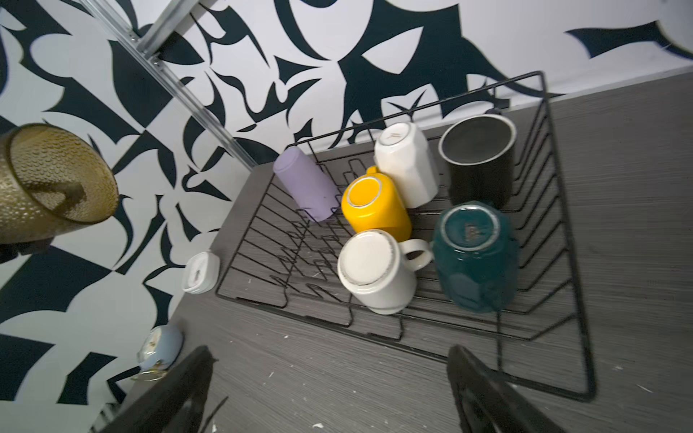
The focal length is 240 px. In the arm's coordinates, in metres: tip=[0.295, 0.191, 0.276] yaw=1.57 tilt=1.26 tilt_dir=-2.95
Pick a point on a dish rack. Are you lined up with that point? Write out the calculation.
Dish rack: at (530, 340)
Going straight down, the gripper lands at: (454, 416)
Gap right in the image: about 0.099 m
Gap up in the image: about 0.056 m
Image right, in the arm's axes = (cos(yaw), sin(yaw)) = (cos(1.57), sin(1.57)) = (0.001, 1.000)
Image up, in the arm's axes = (-sin(yaw), cos(yaw)) = (-1.000, 0.001)
Move = gap right * image right + gap up * image up = 0.099 * (0.001, 1.000) + 0.056 * (-1.000, 0.001) = (-0.056, 0.099) m
New position = tip + move = (0.295, 0.191) + (-0.056, 0.099) = (0.239, 0.290) m
Distance to move = sqrt((-0.056)^2 + 0.099^2) = 0.114 m
Lined up (within 0.02 m)? 0.114 >= 0.02, so no
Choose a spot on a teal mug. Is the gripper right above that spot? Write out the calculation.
Teal mug: at (475, 248)
Going straight down, the gripper lands at: (454, 416)
Gap right in the image: about 0.074 m
Gap up in the image: about 0.096 m
Image right, in the arm's axes = (cos(yaw), sin(yaw)) = (cos(1.57), sin(1.57)) = (0.001, 1.000)
Image up, in the arm's axes = (-sin(yaw), cos(yaw)) = (-1.000, 0.001)
Move = gap right * image right + gap up * image up = 0.074 * (0.001, 1.000) + 0.096 * (-1.000, 0.001) = (-0.096, 0.074) m
New position = tip + move = (0.295, 0.191) + (-0.096, 0.074) = (0.199, 0.265) m
Distance to move = sqrt((-0.096)^2 + 0.074^2) = 0.121 m
Lined up (within 0.02 m)? 0.121 >= 0.02, so no
